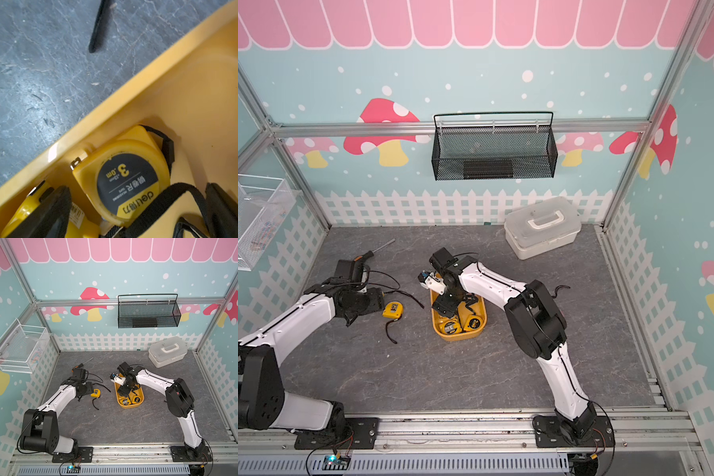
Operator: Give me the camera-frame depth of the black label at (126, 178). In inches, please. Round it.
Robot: 4 inches
